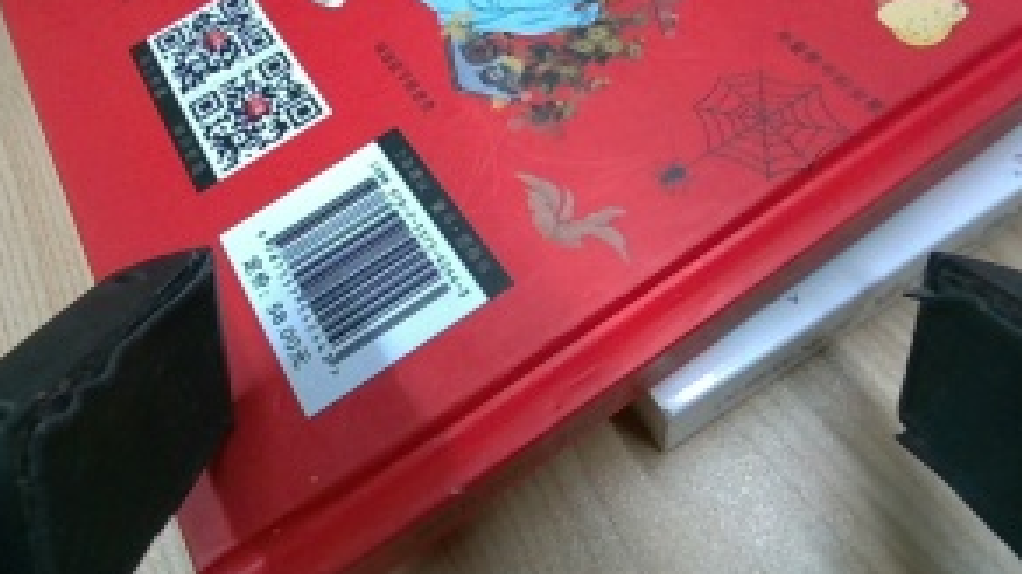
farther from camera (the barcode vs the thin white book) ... The thin white book
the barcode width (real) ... 29 millimeters
